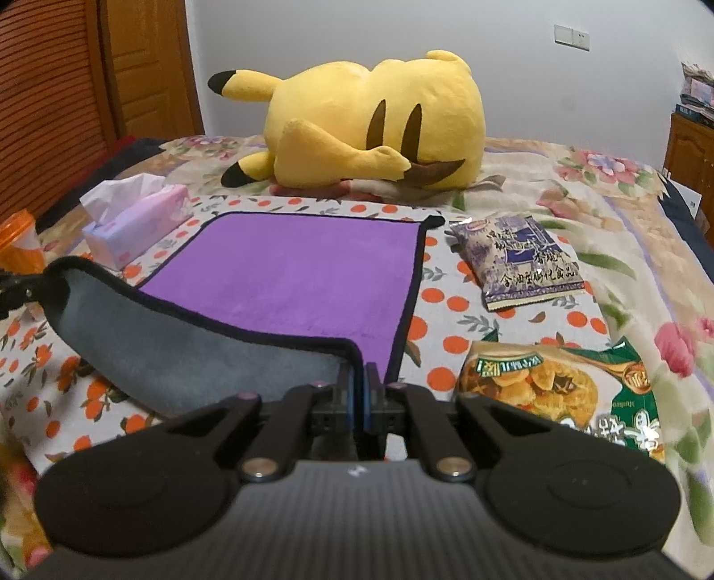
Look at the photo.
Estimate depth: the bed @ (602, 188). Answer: 0.536 m
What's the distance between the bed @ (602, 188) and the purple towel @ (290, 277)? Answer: 0.657 m
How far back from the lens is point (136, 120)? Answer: 1.202 m
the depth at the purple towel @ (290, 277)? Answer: 0.316 m
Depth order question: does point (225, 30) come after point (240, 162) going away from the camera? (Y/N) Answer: Y
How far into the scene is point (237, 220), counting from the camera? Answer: 0.423 m
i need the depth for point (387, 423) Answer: 0.090 m
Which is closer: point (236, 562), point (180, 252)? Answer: point (236, 562)
